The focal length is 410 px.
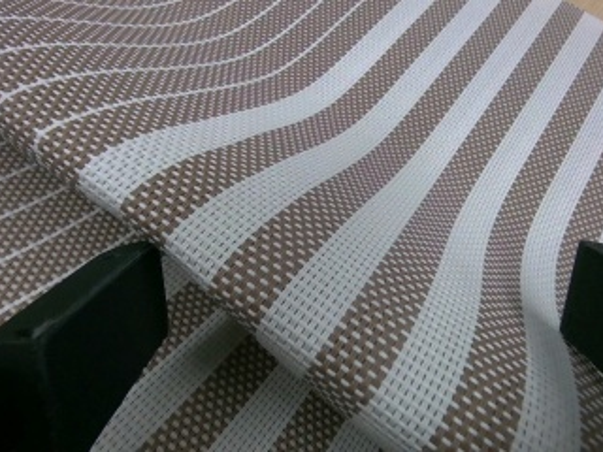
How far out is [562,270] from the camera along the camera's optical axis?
117mm

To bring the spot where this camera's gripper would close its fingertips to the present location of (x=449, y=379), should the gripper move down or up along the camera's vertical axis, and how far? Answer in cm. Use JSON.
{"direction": "down", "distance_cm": 2.2}

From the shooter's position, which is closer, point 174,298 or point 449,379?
point 449,379

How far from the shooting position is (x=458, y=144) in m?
0.14

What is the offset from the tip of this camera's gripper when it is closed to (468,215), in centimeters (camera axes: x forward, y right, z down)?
(1.3, 3.5, -1.1)

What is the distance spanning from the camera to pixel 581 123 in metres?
0.15

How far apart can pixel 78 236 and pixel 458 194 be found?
0.380 feet

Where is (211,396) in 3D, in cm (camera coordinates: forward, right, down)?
(10.1, -2.2, 4.2)

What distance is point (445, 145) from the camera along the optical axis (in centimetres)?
14.4

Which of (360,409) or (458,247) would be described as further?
(458,247)

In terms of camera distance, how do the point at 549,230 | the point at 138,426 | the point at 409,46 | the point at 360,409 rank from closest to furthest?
the point at 360,409
the point at 138,426
the point at 549,230
the point at 409,46

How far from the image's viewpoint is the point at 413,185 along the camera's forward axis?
0.13m

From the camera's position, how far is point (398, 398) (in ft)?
0.24

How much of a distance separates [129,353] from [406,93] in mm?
133

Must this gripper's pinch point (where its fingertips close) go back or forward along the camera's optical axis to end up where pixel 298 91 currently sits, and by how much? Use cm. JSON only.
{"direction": "forward", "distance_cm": 3.6}

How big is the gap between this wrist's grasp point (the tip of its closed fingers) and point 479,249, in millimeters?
34

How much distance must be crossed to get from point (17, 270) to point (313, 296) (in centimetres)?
8.2

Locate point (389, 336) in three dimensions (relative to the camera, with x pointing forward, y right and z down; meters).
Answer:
(0.078, 0.017, 0.021)

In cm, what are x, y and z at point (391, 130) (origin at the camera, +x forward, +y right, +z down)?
(14.6, 3.3, -3.4)

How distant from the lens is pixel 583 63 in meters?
0.17

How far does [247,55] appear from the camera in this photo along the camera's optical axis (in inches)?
6.09

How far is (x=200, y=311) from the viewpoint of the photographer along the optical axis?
10.9 centimetres

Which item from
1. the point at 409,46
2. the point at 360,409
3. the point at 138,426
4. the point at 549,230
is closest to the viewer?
the point at 360,409

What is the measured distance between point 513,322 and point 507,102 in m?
0.10

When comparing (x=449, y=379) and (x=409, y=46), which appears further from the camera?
(x=409, y=46)

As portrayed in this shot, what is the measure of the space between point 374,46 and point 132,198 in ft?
0.40

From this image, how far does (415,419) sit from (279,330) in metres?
0.03
